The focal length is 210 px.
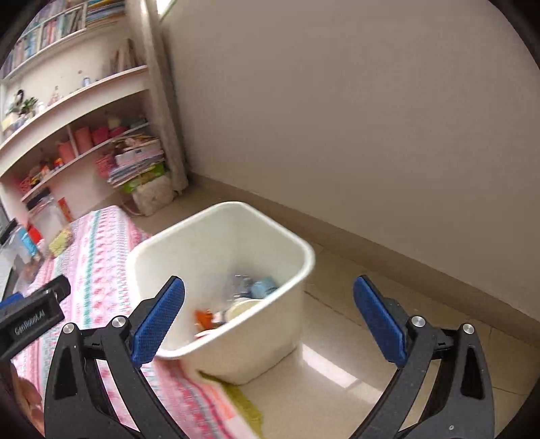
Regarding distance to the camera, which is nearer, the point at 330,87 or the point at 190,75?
the point at 330,87

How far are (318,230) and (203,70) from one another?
0.719 metres

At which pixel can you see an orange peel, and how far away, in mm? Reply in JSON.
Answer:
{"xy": [204, 319], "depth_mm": 409}

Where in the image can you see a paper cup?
(240, 309)

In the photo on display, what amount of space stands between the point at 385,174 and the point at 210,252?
38.1 centimetres

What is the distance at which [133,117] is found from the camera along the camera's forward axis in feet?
2.957

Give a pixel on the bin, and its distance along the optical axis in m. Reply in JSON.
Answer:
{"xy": [256, 340], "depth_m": 0.216}

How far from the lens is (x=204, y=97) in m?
0.692

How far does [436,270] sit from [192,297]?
21.30 inches

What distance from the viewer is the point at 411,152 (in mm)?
310

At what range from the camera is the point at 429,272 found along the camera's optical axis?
0.369 m

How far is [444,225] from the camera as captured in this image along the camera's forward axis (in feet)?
1.020

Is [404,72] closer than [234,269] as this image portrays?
Yes

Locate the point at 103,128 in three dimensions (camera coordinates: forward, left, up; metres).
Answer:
(0.797, 0.940, 0.519)

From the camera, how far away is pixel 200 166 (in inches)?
38.38

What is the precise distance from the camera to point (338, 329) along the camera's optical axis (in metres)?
0.383

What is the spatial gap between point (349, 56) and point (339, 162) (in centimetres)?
24.6

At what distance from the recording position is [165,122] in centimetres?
82.9

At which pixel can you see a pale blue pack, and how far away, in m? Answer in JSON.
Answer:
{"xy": [263, 287], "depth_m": 0.352}

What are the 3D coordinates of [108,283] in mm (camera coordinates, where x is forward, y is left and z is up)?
(225, 238, -93)

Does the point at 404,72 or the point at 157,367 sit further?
the point at 404,72
